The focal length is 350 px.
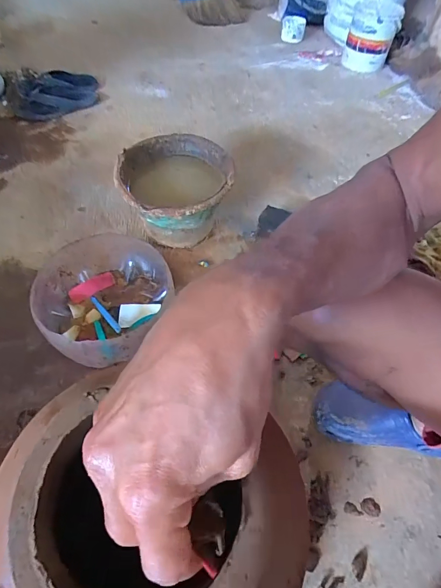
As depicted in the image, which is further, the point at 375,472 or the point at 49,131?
the point at 49,131

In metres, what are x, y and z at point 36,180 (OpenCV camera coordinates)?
(-0.514, -0.317, 0.977)

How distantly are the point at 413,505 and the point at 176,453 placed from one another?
1.949 feet

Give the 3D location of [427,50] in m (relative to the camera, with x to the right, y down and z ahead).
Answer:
(0.753, -0.885, 1.272)

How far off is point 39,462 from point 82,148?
41.38 inches

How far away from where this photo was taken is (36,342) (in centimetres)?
67.8

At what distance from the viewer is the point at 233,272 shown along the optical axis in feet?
0.59

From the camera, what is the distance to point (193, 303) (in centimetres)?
17.3

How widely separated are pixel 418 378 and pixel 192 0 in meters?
2.07

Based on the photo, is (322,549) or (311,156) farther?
(311,156)

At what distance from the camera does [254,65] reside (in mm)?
1400

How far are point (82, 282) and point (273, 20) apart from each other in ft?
5.38

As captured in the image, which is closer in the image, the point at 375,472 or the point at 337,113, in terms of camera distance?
the point at 375,472

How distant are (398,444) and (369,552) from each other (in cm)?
16.2

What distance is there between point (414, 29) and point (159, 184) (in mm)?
1189

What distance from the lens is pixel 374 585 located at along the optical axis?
19.57 inches

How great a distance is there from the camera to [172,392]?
0.15 m

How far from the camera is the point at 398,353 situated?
33.7cm

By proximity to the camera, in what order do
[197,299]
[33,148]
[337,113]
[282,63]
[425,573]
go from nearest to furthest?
[197,299] → [425,573] → [33,148] → [337,113] → [282,63]

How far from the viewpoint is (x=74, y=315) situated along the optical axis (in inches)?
27.61

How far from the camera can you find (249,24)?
156.9 centimetres

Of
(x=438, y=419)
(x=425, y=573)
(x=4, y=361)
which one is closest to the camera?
(x=438, y=419)

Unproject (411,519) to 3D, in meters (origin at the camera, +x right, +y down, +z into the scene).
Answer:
(0.299, 0.353, 0.548)
